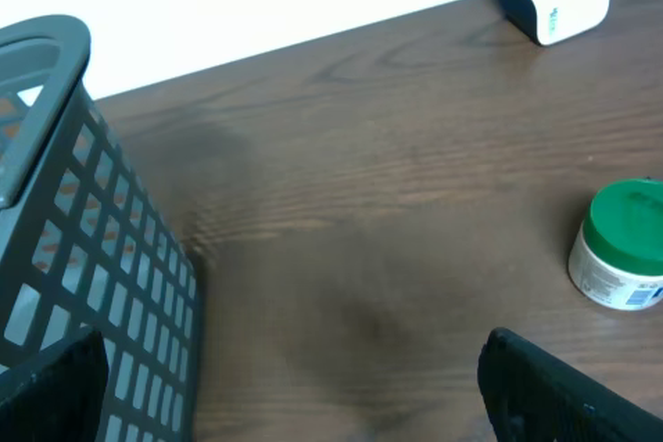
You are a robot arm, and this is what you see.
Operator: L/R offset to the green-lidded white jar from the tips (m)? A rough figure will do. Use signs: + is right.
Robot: 0.23
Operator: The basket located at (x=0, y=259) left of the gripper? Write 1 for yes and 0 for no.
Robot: 1
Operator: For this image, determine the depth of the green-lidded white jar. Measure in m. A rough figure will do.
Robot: 0.29
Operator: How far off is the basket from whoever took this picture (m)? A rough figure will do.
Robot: 0.17
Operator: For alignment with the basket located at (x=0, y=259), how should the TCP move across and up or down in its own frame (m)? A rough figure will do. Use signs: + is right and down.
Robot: [-0.11, 0.03]
